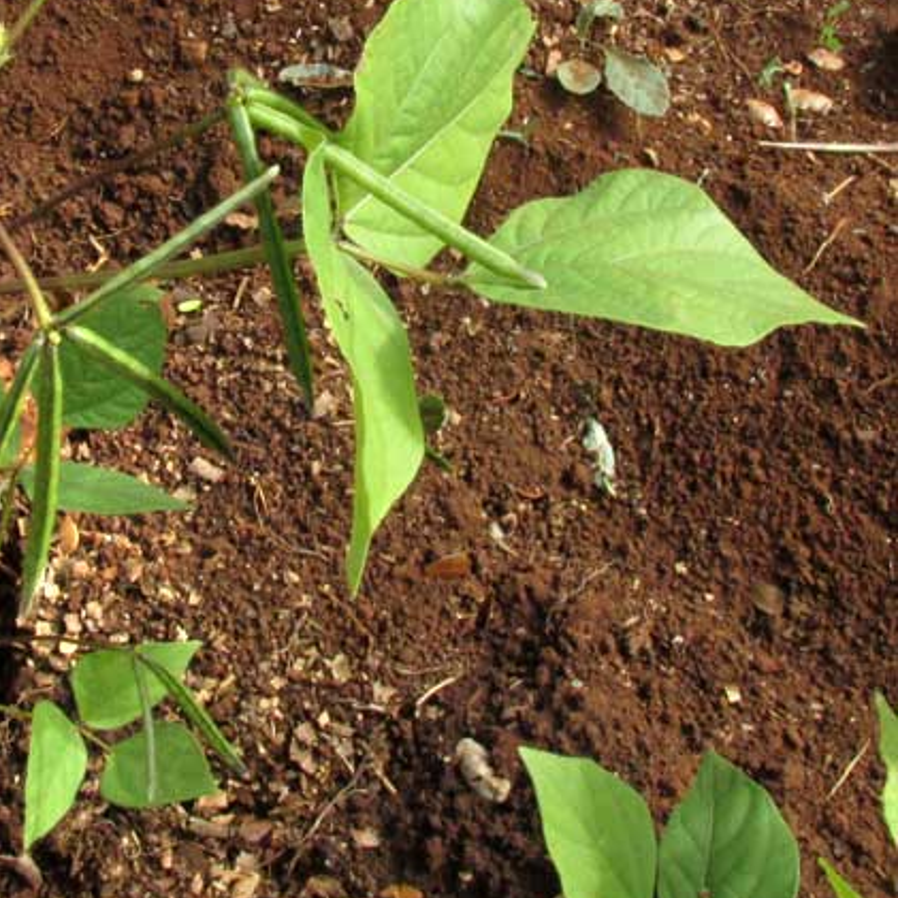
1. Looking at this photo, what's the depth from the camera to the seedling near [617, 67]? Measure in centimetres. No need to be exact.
57 centimetres
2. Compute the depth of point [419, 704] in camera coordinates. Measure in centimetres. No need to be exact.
50 centimetres
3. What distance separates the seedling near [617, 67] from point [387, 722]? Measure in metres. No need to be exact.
0.19 metres
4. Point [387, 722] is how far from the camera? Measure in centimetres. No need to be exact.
50 centimetres
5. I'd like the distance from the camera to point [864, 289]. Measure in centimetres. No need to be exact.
55 centimetres
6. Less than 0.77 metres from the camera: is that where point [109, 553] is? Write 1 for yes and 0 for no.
1
